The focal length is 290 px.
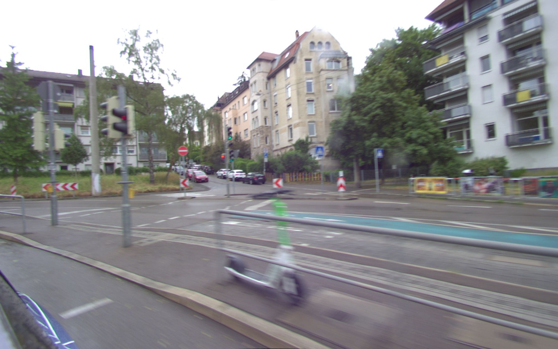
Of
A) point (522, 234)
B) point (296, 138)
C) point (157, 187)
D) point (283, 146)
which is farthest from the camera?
point (283, 146)

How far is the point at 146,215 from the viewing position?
11.4m

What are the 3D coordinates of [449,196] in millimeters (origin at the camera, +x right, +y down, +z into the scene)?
(9508, 1210, 15800)

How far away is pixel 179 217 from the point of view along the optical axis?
34.7 feet

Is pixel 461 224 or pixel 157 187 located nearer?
pixel 461 224

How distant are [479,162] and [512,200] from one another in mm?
13445

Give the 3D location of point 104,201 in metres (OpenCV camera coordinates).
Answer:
(-10.72, 1.74, 18.22)

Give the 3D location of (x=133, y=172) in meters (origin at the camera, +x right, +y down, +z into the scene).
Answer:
(-19.56, -0.10, 40.28)

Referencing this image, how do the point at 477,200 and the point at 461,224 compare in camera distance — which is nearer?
the point at 461,224

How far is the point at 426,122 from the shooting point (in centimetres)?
2135

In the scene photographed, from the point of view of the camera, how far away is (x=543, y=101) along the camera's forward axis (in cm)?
2354

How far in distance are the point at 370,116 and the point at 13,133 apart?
3050 centimetres

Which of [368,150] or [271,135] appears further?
[271,135]

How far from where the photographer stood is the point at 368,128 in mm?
22332

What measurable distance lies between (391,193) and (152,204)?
14.7 metres

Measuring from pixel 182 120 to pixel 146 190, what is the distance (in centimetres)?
798

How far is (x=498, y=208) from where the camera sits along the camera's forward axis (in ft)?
37.5

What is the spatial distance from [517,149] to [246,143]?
4478cm

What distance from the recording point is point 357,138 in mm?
23263

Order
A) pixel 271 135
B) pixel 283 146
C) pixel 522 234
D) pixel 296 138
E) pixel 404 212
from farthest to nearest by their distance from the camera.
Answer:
pixel 271 135 > pixel 283 146 > pixel 296 138 > pixel 404 212 > pixel 522 234

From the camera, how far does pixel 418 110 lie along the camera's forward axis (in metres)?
24.9

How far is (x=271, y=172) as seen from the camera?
1577 inches

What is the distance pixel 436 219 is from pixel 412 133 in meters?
13.9
